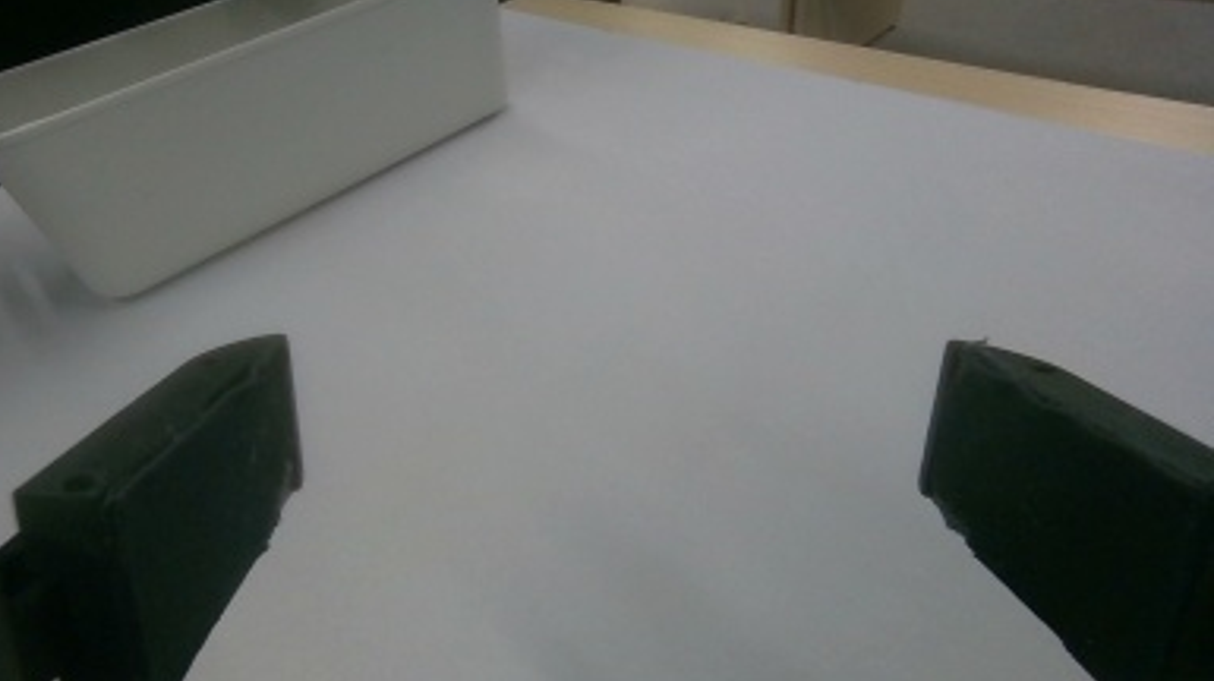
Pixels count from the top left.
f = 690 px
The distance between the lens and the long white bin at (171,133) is 12.3 in.
